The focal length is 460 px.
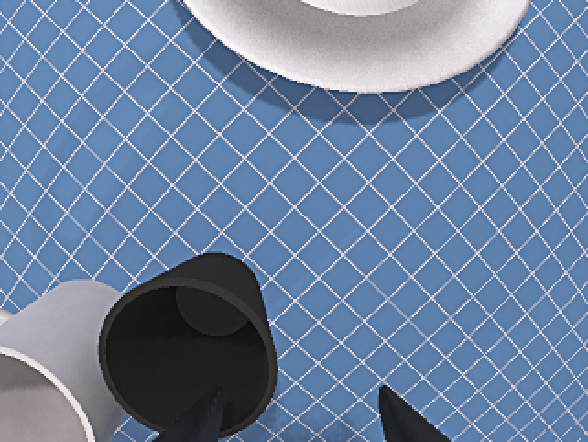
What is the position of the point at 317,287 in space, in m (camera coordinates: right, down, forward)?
(0.012, 0.033, 0.229)

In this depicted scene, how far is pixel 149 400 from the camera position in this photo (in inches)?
6.55

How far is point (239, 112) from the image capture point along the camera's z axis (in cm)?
21.4

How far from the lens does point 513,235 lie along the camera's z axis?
0.23m

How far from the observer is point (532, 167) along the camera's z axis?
0.22 meters

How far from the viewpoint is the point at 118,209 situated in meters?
0.22

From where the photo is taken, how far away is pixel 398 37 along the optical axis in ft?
0.65

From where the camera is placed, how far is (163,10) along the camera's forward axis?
0.20m

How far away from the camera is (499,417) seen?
24.5 cm

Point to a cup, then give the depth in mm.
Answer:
(191, 343), 215 mm

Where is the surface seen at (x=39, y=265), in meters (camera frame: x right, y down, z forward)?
(-0.140, 0.022, 0.225)

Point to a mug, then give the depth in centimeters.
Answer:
(21, 398), 19.6 centimeters
